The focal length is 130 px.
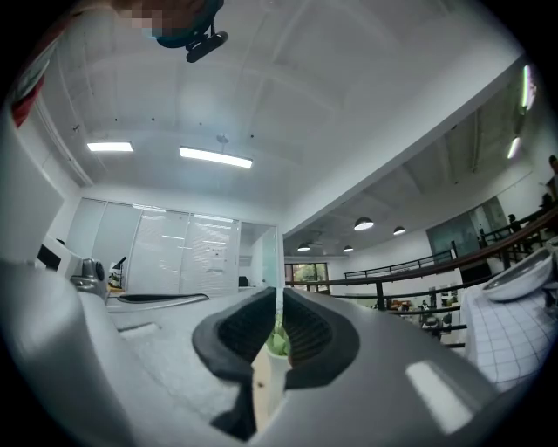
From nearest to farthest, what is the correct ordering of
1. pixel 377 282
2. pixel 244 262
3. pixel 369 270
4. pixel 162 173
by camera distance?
pixel 377 282 → pixel 162 173 → pixel 244 262 → pixel 369 270

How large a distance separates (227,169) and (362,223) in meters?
3.674

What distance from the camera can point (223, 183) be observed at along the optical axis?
3.279 metres

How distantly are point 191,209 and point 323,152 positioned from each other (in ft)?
10.195

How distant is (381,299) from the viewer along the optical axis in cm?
115.4

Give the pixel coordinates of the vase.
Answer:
(274, 378)

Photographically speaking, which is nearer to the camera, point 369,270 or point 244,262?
point 244,262

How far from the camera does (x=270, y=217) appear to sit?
11.410 feet

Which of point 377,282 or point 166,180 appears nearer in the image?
point 377,282

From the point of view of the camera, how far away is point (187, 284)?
6.768 ft

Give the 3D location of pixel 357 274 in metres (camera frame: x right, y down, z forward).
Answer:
(4.741, 3.186, 7.191)

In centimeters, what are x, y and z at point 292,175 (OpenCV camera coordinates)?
(32.2, -130.1, 342.0)

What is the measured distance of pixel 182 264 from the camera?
216.2cm

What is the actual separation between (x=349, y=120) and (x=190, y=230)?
12.011 ft

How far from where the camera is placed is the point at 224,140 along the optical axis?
163.0 cm

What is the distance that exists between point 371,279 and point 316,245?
15.741 ft

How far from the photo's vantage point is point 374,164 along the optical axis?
4.459 feet

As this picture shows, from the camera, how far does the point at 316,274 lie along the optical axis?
7.700 meters
